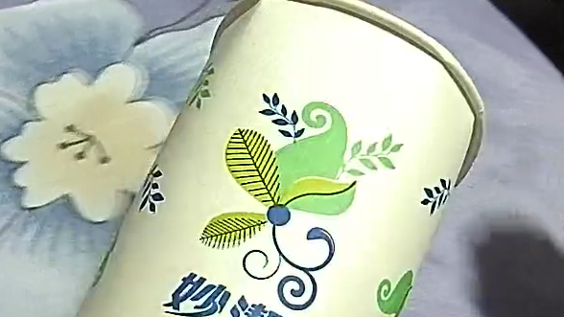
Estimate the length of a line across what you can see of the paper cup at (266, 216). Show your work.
Actual size ≈ 5.1 cm
Edges: (156, 161), (411, 288)
Apparent size = √((411 − 156)² + (288 − 161)²) = 285 px
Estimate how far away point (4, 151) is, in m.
0.20
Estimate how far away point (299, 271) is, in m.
0.09
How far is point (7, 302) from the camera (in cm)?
17.5
